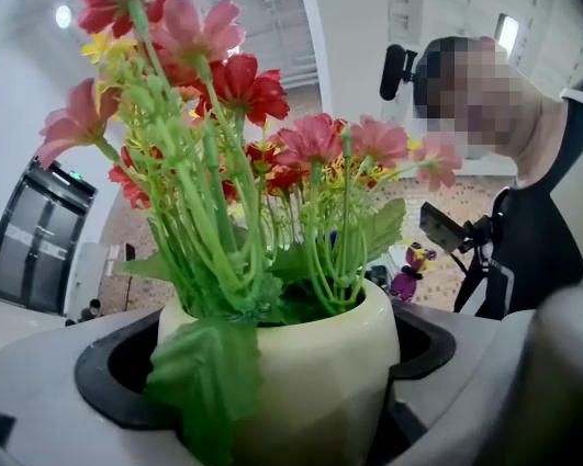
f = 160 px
Please tell me the depth of point (132, 288) as seen from the camera. Measure in feet. -> 6.1 feet from the camera.
Please tell me the depth of point (405, 188) as seen from the camera. Measure in feet. -> 5.4 feet from the camera.
Please tell me the depth of point (136, 248) as seen from the camera. Measure in feet. -> 7.0 feet from the camera.
Please tell me the depth of point (298, 71) as seen from the camera. Measure in feet. -> 9.1 feet from the camera.
